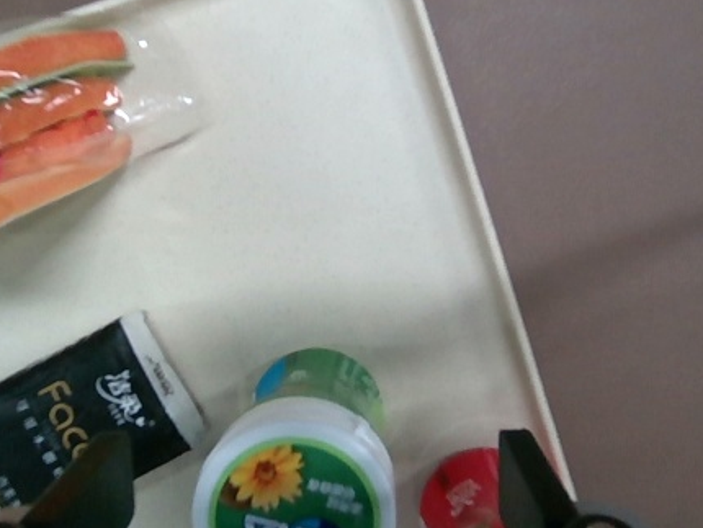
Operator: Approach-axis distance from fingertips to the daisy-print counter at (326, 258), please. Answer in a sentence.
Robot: I can't spot any daisy-print counter.
Operator: Point to the cream tray.
Robot: (322, 205)
Operator: My fingers vs the green gum at (296, 499): how far apart, left to right? Answer in a sentence.
Robot: Centering the tool tip on the green gum at (296, 499) calls for a sideways translation of 0.7 cm to the left.
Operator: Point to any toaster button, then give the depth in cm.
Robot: I don't see any toaster button in this image.
